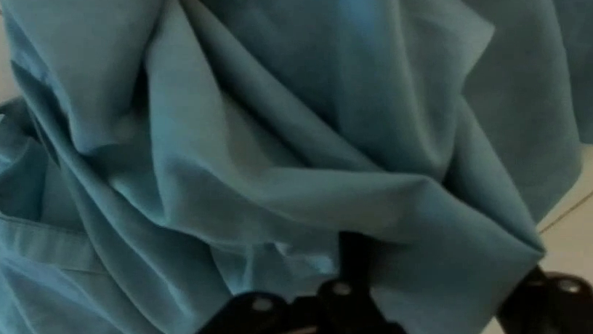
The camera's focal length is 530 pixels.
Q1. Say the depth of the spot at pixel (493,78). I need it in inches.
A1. Approximately 8 inches

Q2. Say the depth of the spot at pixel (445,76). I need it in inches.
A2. Approximately 6 inches

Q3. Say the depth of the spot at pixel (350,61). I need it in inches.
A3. Approximately 6 inches

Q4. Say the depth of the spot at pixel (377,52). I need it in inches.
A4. Approximately 6 inches

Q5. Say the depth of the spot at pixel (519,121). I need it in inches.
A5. Approximately 9 inches

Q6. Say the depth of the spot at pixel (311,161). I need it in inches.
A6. Approximately 6 inches

